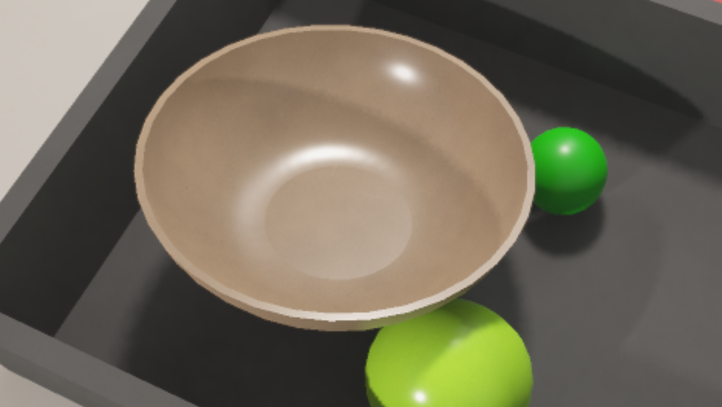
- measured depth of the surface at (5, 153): 52 cm
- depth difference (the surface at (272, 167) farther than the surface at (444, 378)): 8 cm
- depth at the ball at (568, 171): 43 cm
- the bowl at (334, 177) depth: 44 cm
